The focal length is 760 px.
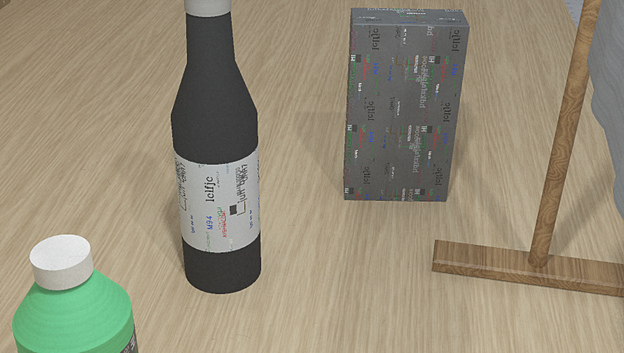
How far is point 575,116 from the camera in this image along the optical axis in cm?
51.7

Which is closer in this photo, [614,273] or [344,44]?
[614,273]

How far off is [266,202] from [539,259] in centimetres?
24.0

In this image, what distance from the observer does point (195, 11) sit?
1.548ft

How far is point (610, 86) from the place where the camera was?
0.343 m

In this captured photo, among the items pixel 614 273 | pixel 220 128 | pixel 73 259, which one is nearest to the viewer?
pixel 73 259

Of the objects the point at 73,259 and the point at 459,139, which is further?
the point at 459,139

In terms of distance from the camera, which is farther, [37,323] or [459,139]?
[459,139]

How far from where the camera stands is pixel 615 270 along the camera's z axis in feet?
1.927

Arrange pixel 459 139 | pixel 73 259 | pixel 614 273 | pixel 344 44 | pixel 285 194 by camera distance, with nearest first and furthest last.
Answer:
1. pixel 73 259
2. pixel 614 273
3. pixel 285 194
4. pixel 459 139
5. pixel 344 44

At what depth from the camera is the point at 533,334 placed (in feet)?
1.780

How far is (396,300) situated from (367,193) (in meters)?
0.134

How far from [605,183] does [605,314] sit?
19.1 cm

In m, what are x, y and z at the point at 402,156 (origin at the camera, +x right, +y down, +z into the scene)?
(0.078, -0.018, 0.659)

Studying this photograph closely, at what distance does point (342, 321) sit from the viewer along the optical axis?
0.551m

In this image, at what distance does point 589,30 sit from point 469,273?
0.209 m

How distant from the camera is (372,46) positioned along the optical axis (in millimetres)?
605

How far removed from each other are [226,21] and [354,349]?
239mm

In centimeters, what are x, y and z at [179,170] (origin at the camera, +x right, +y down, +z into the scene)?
(-9.3, -0.4, 53.0)

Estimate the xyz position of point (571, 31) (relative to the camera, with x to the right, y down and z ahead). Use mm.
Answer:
(359, -201, 1047)

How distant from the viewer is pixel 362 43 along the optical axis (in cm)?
60.3

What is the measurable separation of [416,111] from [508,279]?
0.157 meters

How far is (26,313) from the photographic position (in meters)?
0.395
